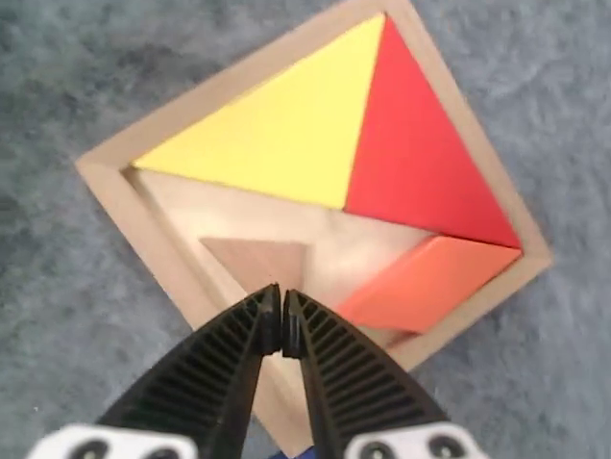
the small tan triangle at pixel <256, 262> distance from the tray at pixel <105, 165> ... 57 mm.
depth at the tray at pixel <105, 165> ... 137 mm.
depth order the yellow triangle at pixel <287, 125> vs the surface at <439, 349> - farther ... The surface at <439, 349>.
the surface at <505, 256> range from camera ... 160 mm.
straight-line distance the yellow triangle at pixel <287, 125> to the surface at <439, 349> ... 100 mm.
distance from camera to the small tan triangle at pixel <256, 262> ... 149 mm.
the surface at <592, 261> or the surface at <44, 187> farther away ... The surface at <592, 261>.
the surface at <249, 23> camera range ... 149 mm.
